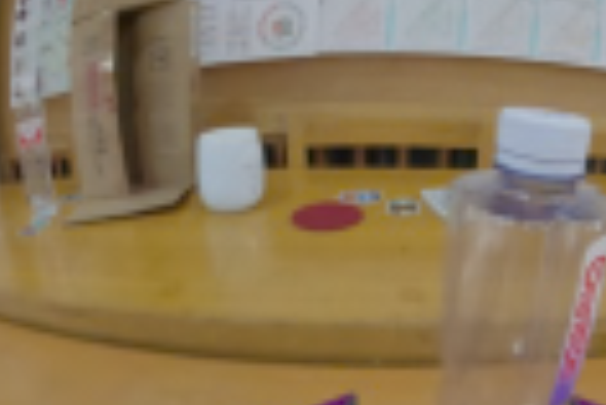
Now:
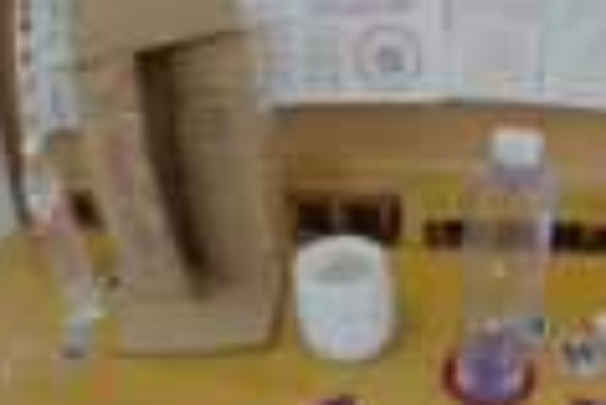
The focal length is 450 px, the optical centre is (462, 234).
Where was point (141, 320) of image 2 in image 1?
[89, 207]
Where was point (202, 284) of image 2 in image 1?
[137, 187]
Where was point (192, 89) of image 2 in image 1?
[149, 37]
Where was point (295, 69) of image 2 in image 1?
[218, 38]
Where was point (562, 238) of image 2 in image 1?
[421, 166]
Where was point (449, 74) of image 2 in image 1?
[324, 35]
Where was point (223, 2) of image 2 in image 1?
out of view
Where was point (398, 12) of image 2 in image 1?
out of view
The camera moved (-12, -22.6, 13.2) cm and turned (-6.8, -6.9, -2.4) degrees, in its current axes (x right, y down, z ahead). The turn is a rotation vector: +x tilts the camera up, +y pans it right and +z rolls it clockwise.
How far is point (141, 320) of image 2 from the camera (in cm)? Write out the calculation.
Match in image 1: (89, 207)
Lens distortion: too large to triangulate
Estimated depth ≈ 41.9 cm
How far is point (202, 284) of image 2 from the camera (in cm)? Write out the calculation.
Match in image 1: (137, 187)
Lens distortion: too large to triangulate
Estimated depth ≈ 48.7 cm
